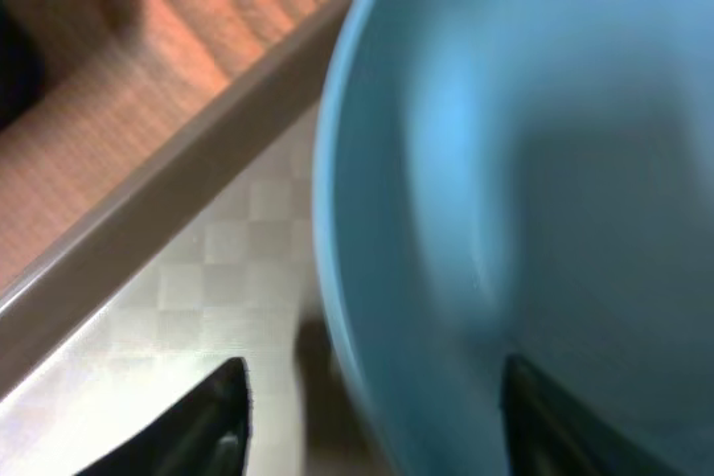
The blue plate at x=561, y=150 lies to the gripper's right.
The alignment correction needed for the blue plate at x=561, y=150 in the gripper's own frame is 5.6 cm to the right and 4.0 cm up.
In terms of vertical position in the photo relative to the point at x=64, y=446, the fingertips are further up.
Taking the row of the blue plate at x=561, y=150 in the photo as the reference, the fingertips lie below it.
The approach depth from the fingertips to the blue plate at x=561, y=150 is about 6.1 cm.
